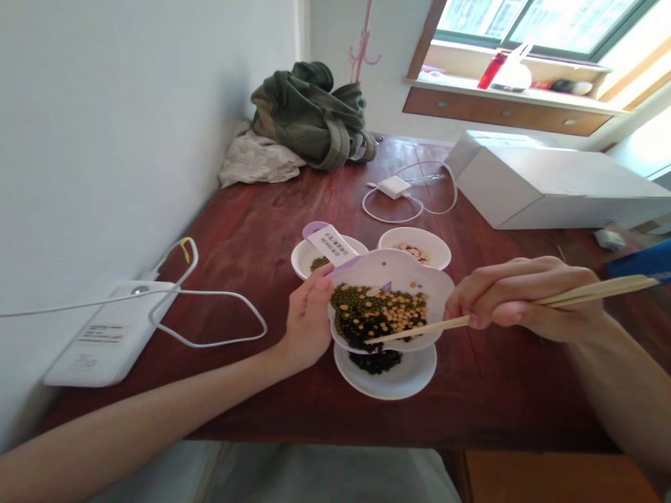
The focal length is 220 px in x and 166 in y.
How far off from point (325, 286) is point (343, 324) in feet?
0.25

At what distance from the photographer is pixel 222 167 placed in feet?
1.65

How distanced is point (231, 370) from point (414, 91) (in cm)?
204.8

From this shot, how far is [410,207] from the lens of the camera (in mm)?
514

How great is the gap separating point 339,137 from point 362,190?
16.2 centimetres

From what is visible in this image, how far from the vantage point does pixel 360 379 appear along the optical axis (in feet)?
0.82

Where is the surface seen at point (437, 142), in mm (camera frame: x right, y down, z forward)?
(382, -539, 800)

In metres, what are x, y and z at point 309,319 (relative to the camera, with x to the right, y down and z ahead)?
(-0.025, 0.088, 0.219)

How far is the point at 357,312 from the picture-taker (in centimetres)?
25.5

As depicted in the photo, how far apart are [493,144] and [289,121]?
497mm

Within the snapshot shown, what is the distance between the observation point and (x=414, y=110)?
144.9 centimetres

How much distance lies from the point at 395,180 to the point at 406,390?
1.646 ft

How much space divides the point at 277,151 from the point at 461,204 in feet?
1.54

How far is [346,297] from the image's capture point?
258mm

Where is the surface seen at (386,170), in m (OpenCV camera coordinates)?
(0.143, -0.303, 0.610)

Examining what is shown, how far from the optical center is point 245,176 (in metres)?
0.49

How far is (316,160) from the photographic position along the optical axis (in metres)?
0.55

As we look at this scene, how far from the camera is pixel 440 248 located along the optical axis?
371 mm
